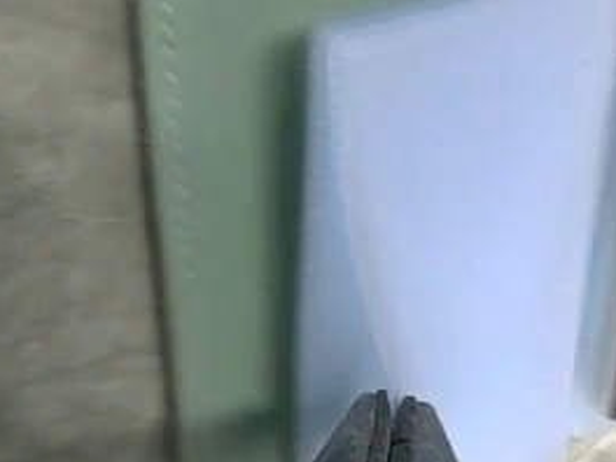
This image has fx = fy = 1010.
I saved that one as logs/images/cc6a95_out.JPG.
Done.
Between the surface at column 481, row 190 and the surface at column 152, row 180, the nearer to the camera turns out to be the surface at column 152, row 180.
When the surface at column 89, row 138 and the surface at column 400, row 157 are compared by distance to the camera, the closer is the surface at column 89, row 138.
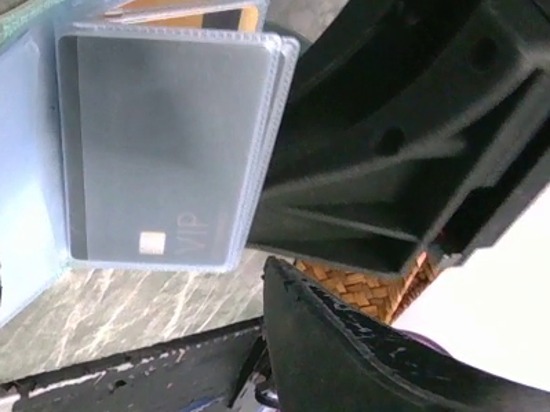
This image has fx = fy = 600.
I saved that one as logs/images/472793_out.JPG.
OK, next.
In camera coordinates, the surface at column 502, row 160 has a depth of 0.18 meters.
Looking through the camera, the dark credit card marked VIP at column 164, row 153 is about 0.17 meters away.
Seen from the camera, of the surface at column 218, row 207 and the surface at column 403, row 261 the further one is the surface at column 403, row 261.
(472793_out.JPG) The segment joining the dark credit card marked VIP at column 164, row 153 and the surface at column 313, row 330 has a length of 0.08 meters.
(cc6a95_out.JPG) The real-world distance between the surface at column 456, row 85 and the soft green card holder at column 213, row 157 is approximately 0.04 meters.
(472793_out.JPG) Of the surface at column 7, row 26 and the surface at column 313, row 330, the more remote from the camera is the surface at column 7, row 26.
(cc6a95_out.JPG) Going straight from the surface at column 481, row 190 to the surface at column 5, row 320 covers 0.07 meters.
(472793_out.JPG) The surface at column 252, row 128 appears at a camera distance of 0.17 meters.
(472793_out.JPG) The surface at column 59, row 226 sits 0.18 meters from the camera.
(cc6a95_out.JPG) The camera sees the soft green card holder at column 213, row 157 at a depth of 0.14 meters.
